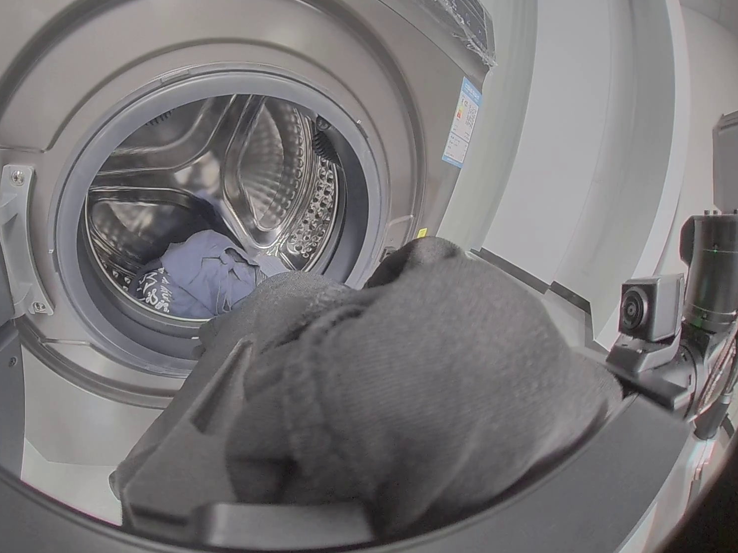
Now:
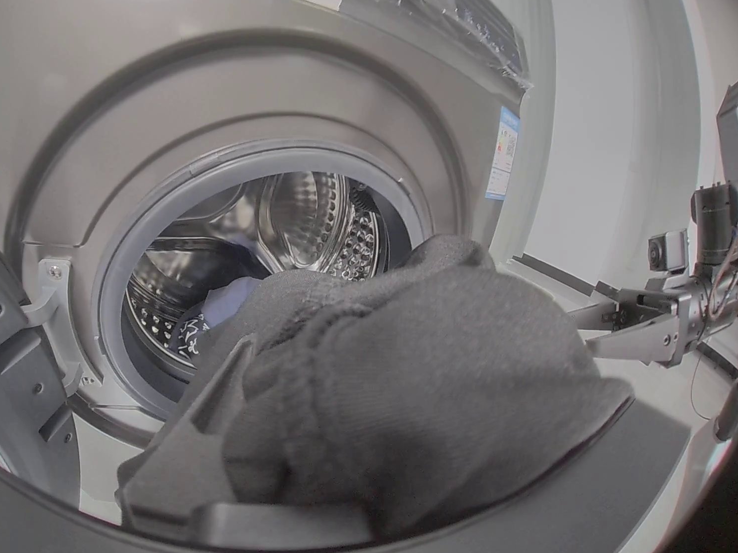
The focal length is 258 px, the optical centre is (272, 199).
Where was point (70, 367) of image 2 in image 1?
[21, 287]
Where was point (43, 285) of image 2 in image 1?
[4, 191]
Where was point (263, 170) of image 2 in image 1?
[229, 87]
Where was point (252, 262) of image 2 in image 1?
[216, 221]
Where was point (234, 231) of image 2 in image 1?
[199, 187]
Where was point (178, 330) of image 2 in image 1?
[136, 283]
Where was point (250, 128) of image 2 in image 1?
[221, 50]
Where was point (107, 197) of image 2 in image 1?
[78, 101]
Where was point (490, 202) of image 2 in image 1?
[446, 166]
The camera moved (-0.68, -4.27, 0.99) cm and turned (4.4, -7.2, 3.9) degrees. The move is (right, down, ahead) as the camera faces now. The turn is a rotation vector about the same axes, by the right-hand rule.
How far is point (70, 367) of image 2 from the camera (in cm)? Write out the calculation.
In image 1: (21, 287)
Lens distortion: too large to triangulate
Estimated depth ≈ 15.8 cm
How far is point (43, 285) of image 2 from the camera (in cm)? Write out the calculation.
In image 1: (4, 191)
Lens distortion: too large to triangulate
Estimated depth ≈ 14.1 cm
